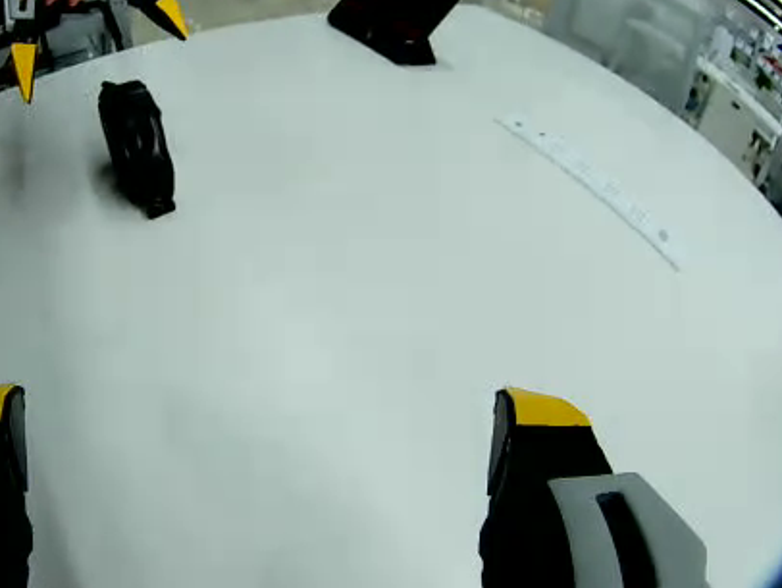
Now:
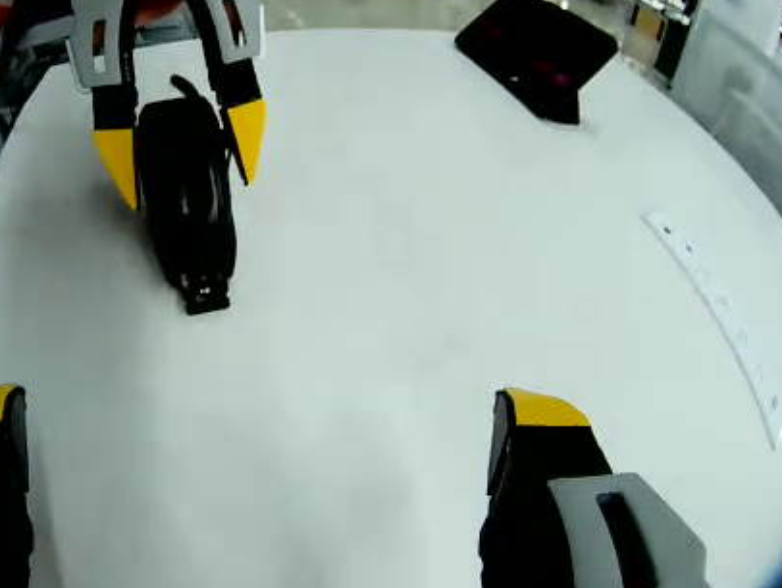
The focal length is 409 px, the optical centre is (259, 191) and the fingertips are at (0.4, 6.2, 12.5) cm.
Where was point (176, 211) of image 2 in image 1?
[133, 147]
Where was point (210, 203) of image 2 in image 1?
[160, 138]
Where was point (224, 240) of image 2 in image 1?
[166, 174]
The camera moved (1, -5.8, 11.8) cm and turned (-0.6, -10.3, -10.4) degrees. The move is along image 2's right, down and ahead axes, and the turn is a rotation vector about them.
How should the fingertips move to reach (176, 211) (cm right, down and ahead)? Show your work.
Same point in image 1: (133, 147)
Lens distortion: small
With the camera's turn undone = (133, 147) rotated by (0.6, 10.3, 10.4) degrees = (219, 130)
Shift in y = 130 − 211 = -81 px
Pixels from centre = 130 − 191 = -61 px
Depth = (focal length × move down − pixels from centre × move ahead) ÷ shift = (409 × (-5.8) − (-61) × 11.8) ÷ (-81) = (-2372.2 − (-719.8)) ÷ (-81) = -1652.4 ÷ (-81) = 20.4 cm
Right of the camera = (x − centre x) × depth ÷ focal length = (176 − 259) × 20.4 ÷ 409 = -4.1 cm
Down from the camera = (y − centre y) × depth ÷ focal length = (211 − 191) × 20.4 ÷ 409 = 1.0 cm
From the fingertips = (right, down, depth) − fingertips = (-4.1, 1.0, 20.4) − (0.4, 6.2, 12.5) = (-4.5, -5.2, 7.9) cm
Between the fingers? no
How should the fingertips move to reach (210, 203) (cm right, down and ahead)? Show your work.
Same point in image 1: (160, 138)
Lens distortion: small
With the camera's turn undone = (160, 138) rotated by (0.6, 10.3, 10.4) degrees = (246, 125)
Shift in y = 125 − 203 = -78 px
Pixels from centre = 125 − 191 = -66 px
Depth = (focal length × move down − pixels from centre × move ahead) ÷ shift = (409 × (-5.8) − (-66) × 11.8) ÷ (-78) = (-2372.2 − (-778.8)) ÷ (-78) = -1593.4 ÷ (-78) = 20.4 cm
Right of the camera = (x − centre x) × depth ÷ focal length = (210 − 259) × 20.4 ÷ 409 = -2.4 cm
Down from the camera = (y − centre y) × depth ÷ focal length = (203 − 191) × 20.4 ÷ 409 = 0.6 cm
From the fingertips = (right, down, depth) − fingertips = (-2.4, 0.6, 20.4) − (0.4, 6.2, 12.5) = (-2.8, -5.6, 7.9) cm
Between the fingers? no
